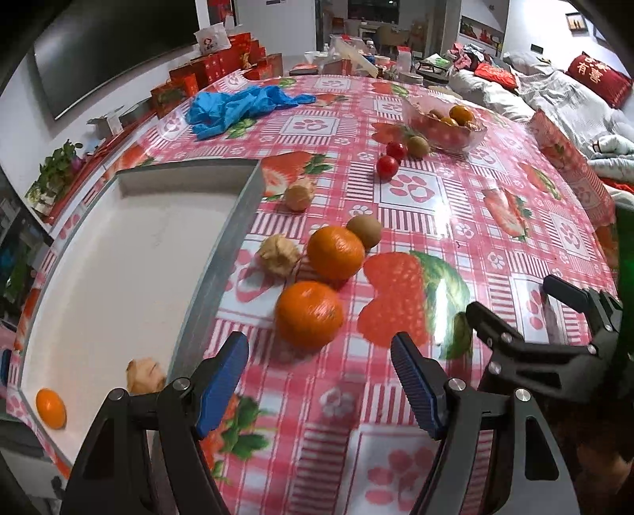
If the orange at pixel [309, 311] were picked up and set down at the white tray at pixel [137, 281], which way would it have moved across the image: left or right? left
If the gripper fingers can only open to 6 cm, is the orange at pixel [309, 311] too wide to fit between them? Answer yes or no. no
